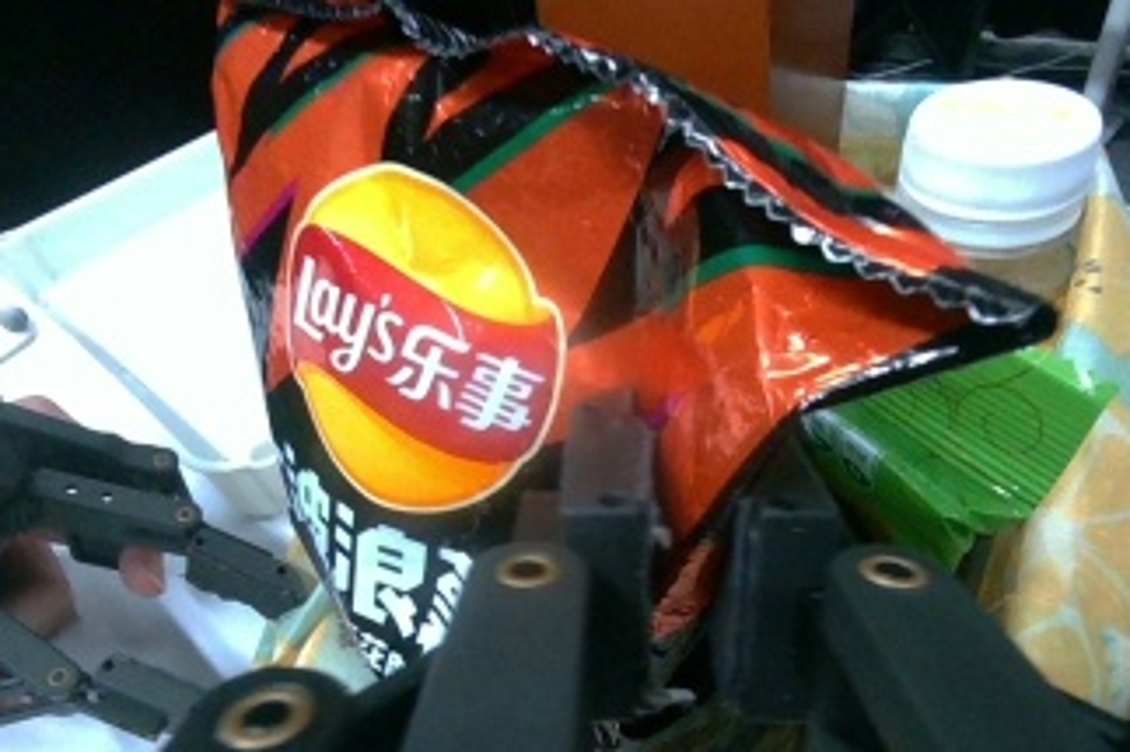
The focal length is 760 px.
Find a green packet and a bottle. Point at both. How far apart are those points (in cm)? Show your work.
Green packet: pixel (942, 452), depth ~ 11.6 cm
Bottle: pixel (1002, 148), depth ~ 12.3 cm
Offset in the image plane ~ 5.1 cm
Depth offset = 12.3 - 11.6 = 0.7 cm
Distance = sqrt(offset in the image plane**2 + depth offset**2) = sqrt(5.1**2 + 0.7**2) = 5.1 cm
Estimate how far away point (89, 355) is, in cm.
41.5
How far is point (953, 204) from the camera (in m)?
0.129
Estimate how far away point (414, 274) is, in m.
0.110
